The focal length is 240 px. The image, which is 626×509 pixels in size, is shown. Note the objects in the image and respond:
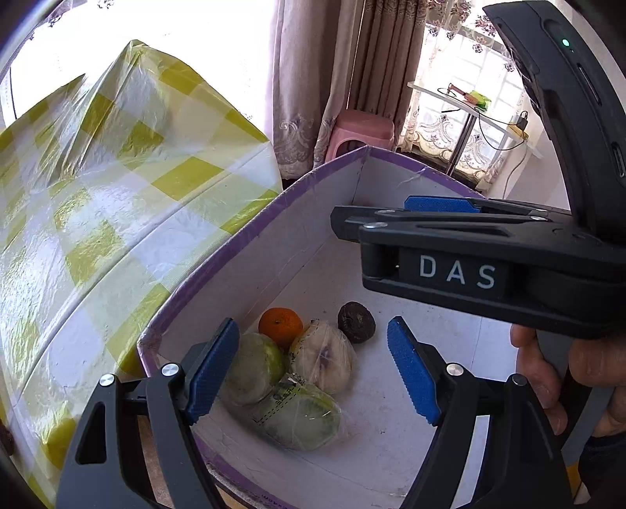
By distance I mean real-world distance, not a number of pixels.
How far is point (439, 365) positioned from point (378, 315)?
17.9 centimetres

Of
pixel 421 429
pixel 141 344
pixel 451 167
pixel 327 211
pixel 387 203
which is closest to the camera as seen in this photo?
pixel 141 344

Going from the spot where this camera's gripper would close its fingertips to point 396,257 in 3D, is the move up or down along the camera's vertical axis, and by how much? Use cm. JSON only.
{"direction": "up", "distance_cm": 3.5}

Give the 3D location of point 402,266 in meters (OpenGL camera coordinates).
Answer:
(0.026, -0.002, -0.067)

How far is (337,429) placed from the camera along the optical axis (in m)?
0.158

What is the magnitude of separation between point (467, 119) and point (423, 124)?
0.481m

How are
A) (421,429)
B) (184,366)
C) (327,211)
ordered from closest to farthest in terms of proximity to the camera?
(184,366)
(421,429)
(327,211)

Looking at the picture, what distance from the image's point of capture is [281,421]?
140mm

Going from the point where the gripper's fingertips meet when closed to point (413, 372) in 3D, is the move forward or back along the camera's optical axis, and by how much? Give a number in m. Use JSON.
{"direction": "back", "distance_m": 0.048}

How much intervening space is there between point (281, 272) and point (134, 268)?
0.469 feet

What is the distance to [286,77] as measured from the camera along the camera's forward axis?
74.3 cm

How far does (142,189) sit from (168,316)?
147mm

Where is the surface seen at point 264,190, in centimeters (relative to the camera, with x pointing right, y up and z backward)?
(-4.1, 5.7, -18.9)

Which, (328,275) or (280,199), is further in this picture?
(328,275)

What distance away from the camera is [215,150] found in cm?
22.2

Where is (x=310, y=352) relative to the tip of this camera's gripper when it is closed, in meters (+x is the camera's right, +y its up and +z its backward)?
(-0.003, -0.041, -0.055)

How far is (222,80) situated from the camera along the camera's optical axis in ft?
2.185

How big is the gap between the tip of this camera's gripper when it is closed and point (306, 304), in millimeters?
123

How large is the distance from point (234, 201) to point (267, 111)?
944 mm

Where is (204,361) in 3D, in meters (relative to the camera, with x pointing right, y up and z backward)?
(-0.041, -0.038, -0.077)

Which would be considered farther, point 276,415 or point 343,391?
point 343,391

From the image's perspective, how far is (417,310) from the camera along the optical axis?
258 millimetres

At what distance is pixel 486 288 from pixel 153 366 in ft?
0.475

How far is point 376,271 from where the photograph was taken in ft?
0.230

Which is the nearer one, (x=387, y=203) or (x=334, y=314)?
(x=334, y=314)

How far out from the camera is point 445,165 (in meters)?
1.483

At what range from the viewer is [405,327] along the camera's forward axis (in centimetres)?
10.1
